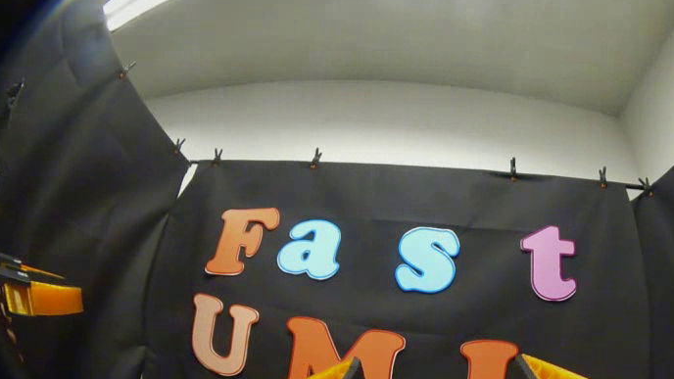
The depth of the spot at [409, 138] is 81.2 inches.
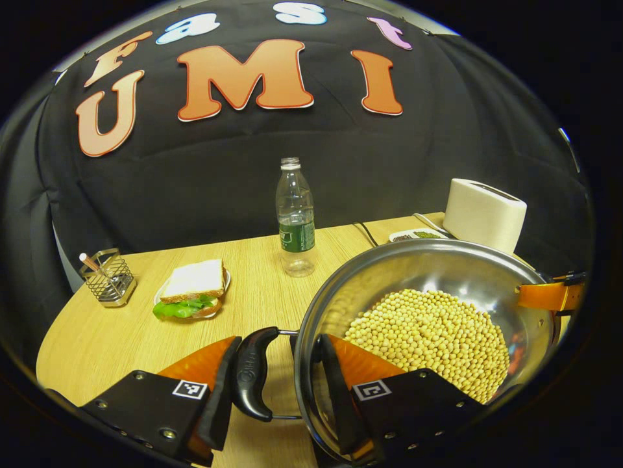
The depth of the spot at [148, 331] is 8.8 inches.
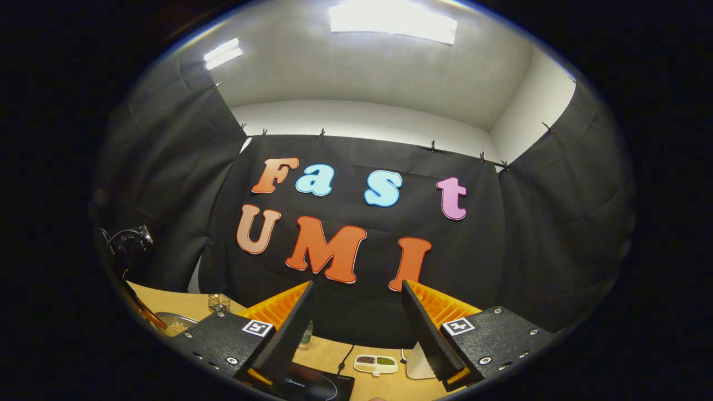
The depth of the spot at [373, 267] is 29.7 inches.
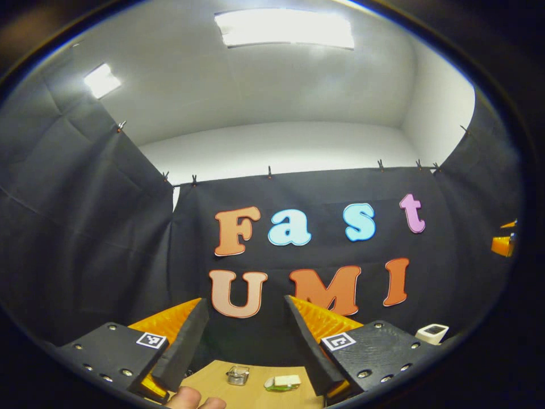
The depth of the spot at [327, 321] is 3.5 inches.
